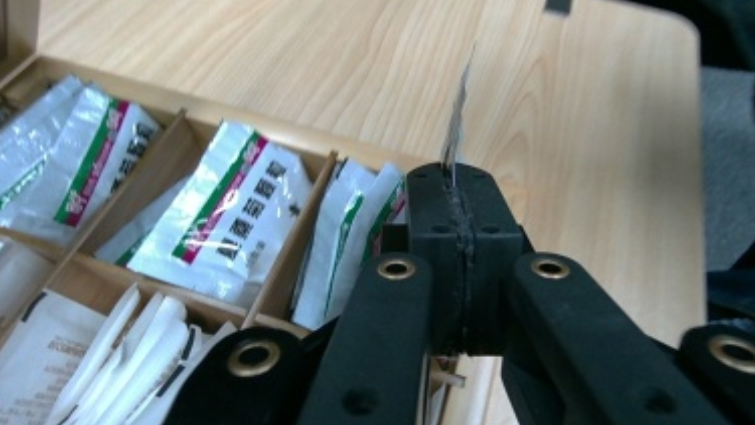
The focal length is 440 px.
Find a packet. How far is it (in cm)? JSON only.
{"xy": [214, 240], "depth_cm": 15.9}
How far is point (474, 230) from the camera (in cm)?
9.0
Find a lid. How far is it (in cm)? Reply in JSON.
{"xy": [19, 7], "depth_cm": 16.7}
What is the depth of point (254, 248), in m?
0.164
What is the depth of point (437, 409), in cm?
13.4
